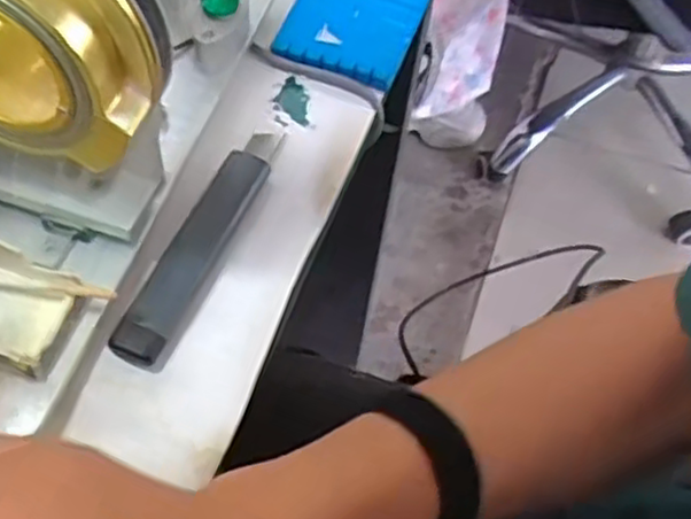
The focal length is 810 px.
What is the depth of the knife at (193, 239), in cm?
45.1
